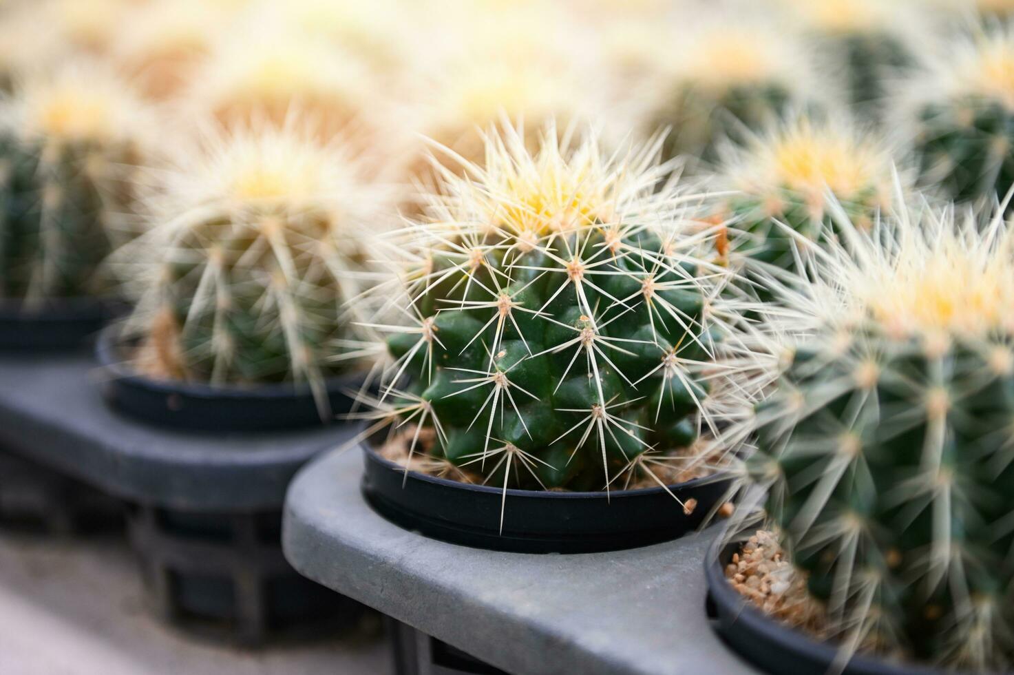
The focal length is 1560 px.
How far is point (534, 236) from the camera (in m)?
0.360
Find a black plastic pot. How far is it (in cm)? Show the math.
Pixel: (535, 512)
Endpoints: (367, 499), (702, 521)
Apparent size = √((702 - 367)² + (521 - 499)²) = 336 px
Actual size ≈ 7.7 cm
Depth = focal length · actual size / apparent size = 1560 · 7.7 / 336 = 35.8 cm
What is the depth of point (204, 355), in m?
0.459
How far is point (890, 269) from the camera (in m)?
0.321
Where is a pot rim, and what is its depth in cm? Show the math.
Pixel: (531, 492)
Endpoints: (369, 459), (728, 477)
Apparent size = √((728 - 369)² + (477 - 459)²) = 359 px
Actual size ≈ 8.5 cm
Depth = focal length · actual size / apparent size = 1560 · 8.5 / 359 = 36.9 cm
